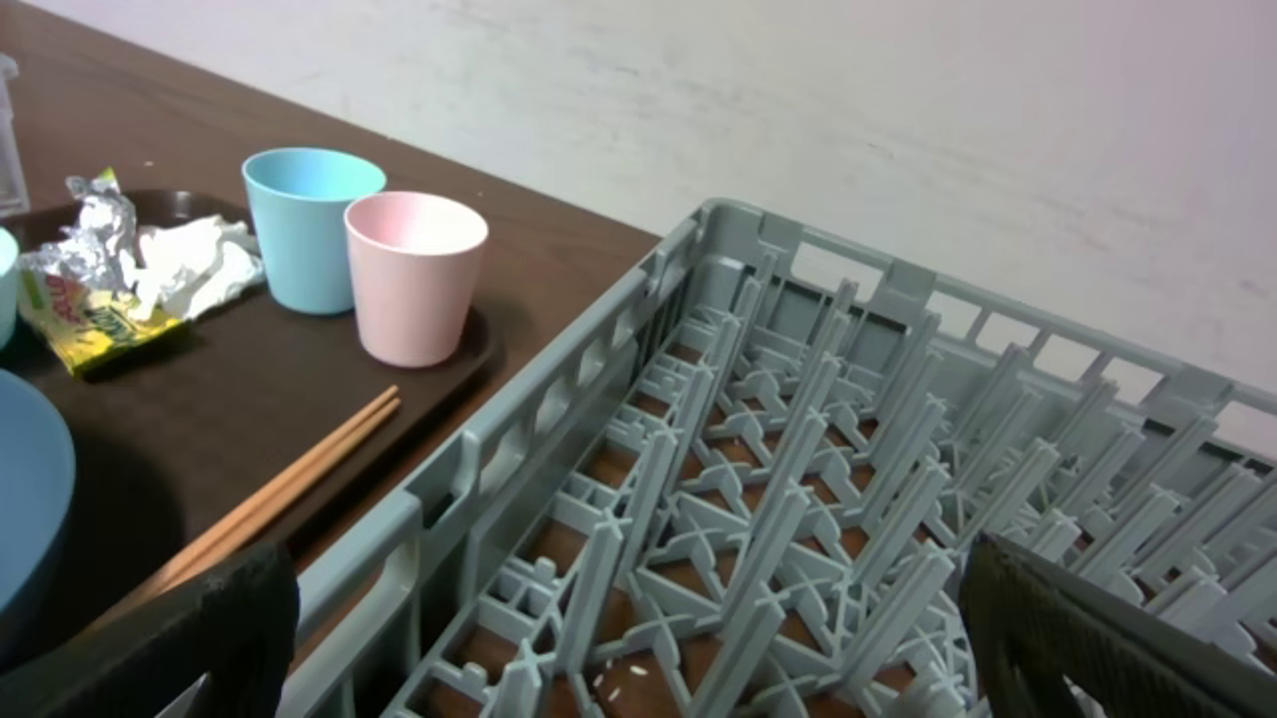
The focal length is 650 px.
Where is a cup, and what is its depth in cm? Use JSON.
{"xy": [300, 206], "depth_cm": 34.1}
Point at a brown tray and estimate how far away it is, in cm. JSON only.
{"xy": [196, 415], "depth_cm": 31.5}
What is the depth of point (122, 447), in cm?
29.0
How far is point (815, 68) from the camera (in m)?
0.52
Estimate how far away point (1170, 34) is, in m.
0.44
